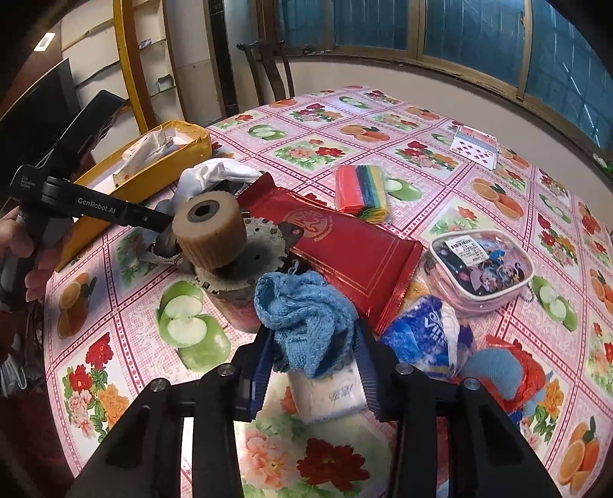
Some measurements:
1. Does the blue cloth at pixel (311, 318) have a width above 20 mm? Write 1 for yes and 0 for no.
1
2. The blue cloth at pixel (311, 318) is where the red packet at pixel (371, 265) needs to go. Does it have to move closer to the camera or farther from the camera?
Closer.
